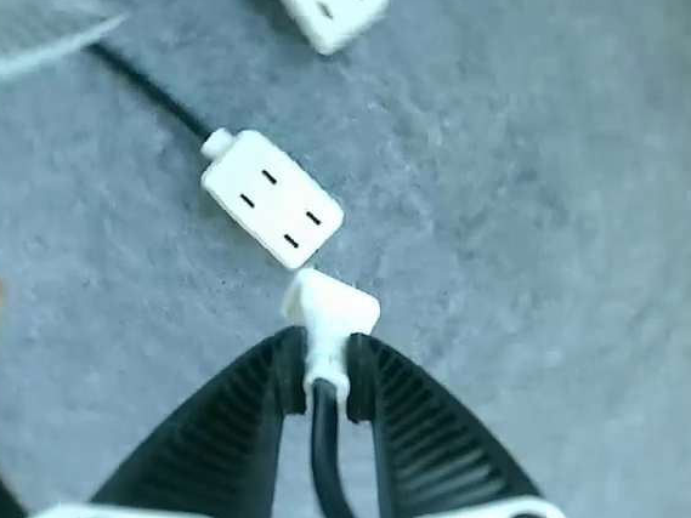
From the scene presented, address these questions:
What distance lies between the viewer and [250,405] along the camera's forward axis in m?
0.102

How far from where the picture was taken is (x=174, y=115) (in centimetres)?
20.9

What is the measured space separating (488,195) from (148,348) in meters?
0.149

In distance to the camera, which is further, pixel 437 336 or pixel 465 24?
pixel 437 336

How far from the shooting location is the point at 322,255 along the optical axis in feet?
0.722

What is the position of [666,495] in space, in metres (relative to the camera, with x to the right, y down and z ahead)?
(0.147, 0.109, 0.249)

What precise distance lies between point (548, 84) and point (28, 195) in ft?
0.667

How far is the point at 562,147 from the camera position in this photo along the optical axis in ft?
0.698

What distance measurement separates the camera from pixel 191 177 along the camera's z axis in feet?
0.700

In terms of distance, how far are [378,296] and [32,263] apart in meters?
0.136

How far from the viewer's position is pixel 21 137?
0.689 ft

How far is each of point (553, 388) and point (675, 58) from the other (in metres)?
0.142

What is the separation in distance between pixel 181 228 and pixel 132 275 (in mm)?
27

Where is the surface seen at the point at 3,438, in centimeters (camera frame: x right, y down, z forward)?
(-14.1, 7.4, 23.3)

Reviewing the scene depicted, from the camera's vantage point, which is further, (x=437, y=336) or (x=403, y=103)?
(x=437, y=336)

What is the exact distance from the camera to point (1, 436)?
23.3 centimetres

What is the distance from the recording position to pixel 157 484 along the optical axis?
3.26 inches

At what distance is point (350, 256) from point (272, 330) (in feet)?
0.145

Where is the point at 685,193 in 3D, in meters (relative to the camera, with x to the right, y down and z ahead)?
(0.138, -0.027, 0.218)

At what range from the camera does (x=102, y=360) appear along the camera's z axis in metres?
0.225
